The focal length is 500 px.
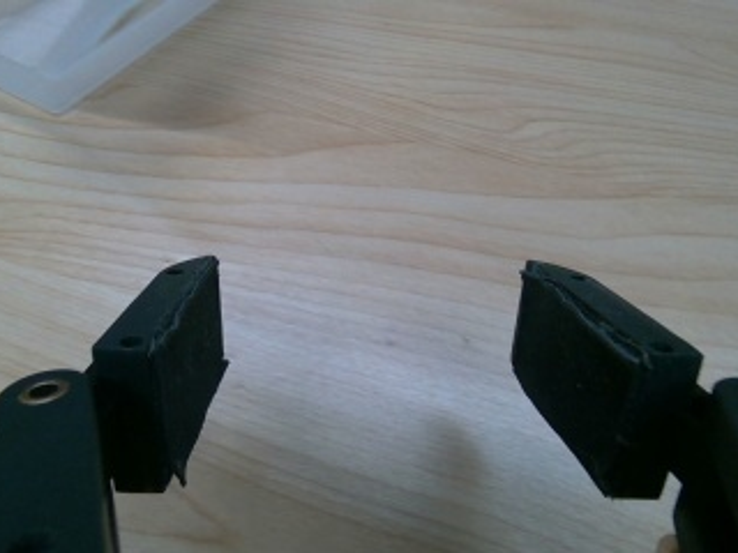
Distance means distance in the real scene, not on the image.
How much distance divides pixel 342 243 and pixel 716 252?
113 mm

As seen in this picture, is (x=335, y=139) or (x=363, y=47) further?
(x=363, y=47)

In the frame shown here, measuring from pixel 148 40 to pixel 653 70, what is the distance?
208 mm

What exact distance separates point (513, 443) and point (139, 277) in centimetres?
10.9

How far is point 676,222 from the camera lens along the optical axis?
16.6 centimetres

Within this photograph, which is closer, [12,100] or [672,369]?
[672,369]

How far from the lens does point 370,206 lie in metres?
0.160

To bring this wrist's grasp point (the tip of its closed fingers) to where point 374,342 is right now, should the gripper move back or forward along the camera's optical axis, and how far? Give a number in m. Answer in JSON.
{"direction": "forward", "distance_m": 0.021}

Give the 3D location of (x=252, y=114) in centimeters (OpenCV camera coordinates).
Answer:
(-4.3, -6.0, 18.1)

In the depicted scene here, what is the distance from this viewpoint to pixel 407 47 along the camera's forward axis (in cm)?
21.0

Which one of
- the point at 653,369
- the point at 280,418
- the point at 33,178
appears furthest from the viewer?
the point at 33,178

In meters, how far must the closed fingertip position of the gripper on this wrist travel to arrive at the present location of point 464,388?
0.037

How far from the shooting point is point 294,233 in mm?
151

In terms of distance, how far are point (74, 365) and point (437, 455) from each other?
0.093 m

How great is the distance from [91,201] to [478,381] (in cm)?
12.8

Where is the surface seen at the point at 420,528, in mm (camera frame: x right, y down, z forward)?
(11, 55, 110)

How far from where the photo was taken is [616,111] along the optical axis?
0.641ft

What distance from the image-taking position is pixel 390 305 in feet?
0.461

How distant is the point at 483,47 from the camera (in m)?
0.214

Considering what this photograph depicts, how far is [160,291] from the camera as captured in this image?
0.254ft

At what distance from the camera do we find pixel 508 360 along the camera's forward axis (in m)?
0.134

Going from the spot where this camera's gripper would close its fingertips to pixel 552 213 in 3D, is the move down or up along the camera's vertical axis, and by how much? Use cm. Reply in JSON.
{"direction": "up", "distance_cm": 2.7}

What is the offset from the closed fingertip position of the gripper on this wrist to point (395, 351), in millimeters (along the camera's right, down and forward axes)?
(8, 13, 20)

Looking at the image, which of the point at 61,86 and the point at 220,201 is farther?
the point at 61,86

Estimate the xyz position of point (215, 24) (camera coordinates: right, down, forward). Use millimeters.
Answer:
(-67, -110, 212)

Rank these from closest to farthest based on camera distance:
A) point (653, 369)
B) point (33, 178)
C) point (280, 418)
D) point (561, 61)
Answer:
point (653, 369)
point (280, 418)
point (33, 178)
point (561, 61)

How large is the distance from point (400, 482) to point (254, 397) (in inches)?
1.57
